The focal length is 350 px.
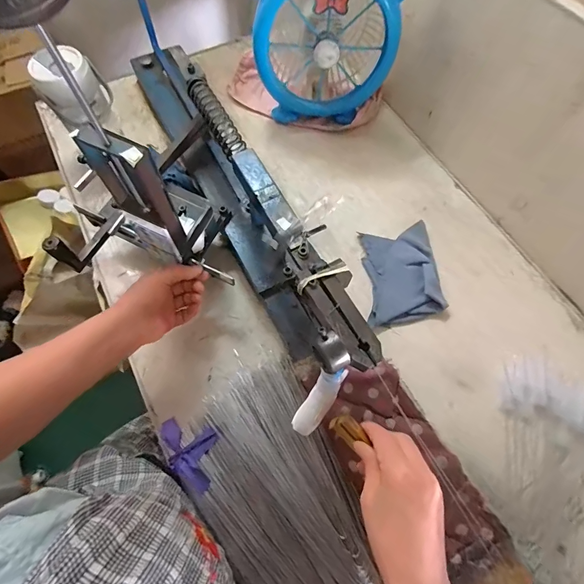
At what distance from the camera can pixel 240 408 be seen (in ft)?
1.435

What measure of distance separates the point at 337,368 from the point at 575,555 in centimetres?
36.9

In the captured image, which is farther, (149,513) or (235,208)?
(235,208)

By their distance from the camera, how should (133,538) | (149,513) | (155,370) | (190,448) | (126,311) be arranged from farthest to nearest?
(155,370) → (190,448) → (126,311) → (149,513) → (133,538)

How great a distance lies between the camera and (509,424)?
0.468 meters

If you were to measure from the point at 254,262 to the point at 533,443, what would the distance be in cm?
42.9

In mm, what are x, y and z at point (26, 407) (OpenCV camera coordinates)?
(-253, 109, 328)

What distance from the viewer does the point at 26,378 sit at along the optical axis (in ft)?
1.075

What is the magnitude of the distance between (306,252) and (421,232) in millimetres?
273

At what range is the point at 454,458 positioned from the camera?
15.33 inches

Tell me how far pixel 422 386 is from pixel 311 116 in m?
0.506

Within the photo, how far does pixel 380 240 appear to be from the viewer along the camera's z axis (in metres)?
0.562

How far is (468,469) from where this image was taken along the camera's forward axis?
0.449 meters

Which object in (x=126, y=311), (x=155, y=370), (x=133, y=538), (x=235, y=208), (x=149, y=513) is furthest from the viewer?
(x=235, y=208)

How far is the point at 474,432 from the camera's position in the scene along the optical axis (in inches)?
18.24

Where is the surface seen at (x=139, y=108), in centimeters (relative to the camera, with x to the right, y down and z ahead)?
(-29.9, -36.1, 65.8)

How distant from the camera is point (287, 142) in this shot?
2.090 feet

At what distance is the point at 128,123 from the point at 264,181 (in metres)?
0.402

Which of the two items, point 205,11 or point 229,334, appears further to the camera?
point 205,11

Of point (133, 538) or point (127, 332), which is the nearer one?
point (133, 538)

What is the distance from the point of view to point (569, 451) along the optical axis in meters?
0.459

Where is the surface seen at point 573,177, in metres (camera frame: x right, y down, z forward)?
(0.370, -0.152, 0.466)

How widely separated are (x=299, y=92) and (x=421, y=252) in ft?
1.287
